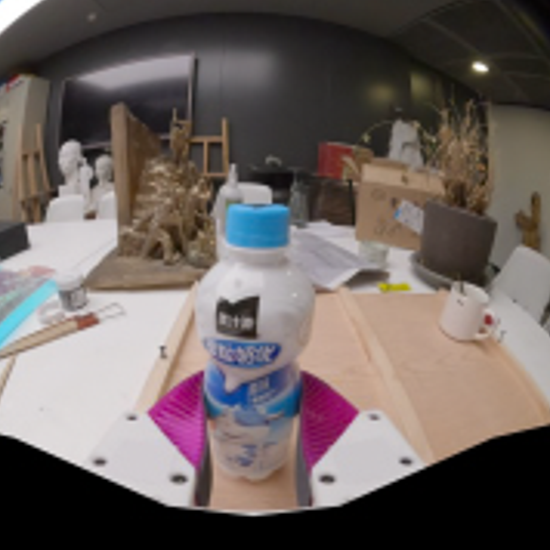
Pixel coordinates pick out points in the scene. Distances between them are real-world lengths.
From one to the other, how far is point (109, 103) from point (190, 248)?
2.462 metres

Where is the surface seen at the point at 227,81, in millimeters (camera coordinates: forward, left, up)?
(2003, 409, 1792)

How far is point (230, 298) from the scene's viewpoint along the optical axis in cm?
9.8

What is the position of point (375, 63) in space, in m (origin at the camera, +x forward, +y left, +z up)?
(2.053, -1.144, 2.259)

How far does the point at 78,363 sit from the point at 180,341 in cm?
15.2

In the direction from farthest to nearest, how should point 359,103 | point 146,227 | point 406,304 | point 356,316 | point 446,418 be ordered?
1. point 359,103
2. point 146,227
3. point 406,304
4. point 356,316
5. point 446,418

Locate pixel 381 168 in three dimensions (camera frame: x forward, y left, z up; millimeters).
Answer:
(874, -394, 383)

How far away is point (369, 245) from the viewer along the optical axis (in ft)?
2.298

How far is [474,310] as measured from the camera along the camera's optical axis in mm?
355

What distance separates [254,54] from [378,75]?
1.322 meters

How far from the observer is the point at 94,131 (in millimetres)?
1893

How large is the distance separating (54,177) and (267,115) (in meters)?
2.400

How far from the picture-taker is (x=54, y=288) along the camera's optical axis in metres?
0.415

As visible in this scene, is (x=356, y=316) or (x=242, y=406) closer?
(x=242, y=406)

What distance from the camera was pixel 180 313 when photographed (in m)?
0.398

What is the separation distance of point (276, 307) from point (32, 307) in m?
0.533

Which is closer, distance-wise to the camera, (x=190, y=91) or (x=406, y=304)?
(x=406, y=304)

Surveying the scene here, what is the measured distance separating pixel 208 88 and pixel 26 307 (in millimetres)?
2451

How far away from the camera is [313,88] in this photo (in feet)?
6.977

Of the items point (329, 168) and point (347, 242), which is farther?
point (329, 168)

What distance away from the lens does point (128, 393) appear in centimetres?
25.4

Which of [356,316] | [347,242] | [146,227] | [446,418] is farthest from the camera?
[347,242]

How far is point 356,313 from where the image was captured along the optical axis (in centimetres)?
43.5
